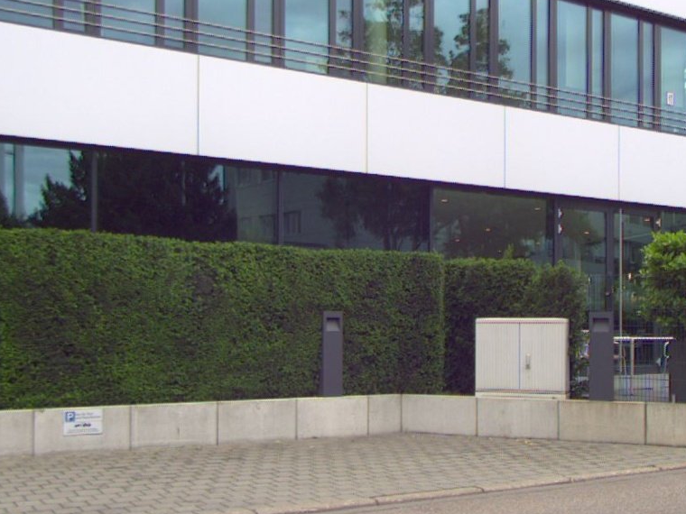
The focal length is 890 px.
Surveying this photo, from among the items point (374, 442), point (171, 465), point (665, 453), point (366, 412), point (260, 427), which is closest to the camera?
point (171, 465)

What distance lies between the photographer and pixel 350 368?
36.1ft

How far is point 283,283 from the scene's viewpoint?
1057 centimetres

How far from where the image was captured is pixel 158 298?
976 cm

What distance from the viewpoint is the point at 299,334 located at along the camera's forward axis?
35.0ft

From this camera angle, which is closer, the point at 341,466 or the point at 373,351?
the point at 341,466

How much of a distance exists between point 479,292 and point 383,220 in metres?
25.6

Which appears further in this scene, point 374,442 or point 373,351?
point 373,351

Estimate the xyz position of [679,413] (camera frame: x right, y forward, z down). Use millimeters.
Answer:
(3801, 9854, 1698)

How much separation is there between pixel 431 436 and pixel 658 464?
2.64 meters

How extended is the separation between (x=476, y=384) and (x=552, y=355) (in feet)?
3.35

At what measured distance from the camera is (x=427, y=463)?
8135mm

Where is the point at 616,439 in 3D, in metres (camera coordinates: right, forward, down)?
(3.07, 9.78, 1.96)

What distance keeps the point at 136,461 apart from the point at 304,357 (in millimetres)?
2897

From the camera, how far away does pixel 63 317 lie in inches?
365

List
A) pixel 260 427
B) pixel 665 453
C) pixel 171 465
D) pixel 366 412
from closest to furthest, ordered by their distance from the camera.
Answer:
pixel 171 465, pixel 665 453, pixel 260 427, pixel 366 412

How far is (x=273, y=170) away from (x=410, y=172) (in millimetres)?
2514

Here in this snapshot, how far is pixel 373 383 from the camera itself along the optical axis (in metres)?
11.2

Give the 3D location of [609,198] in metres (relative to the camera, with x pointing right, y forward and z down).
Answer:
(4.96, 16.52, -1.04)

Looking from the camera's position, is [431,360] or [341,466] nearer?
[341,466]

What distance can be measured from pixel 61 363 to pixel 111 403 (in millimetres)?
654

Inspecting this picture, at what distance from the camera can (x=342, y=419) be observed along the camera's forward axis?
10799mm

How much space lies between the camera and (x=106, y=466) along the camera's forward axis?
8189 mm
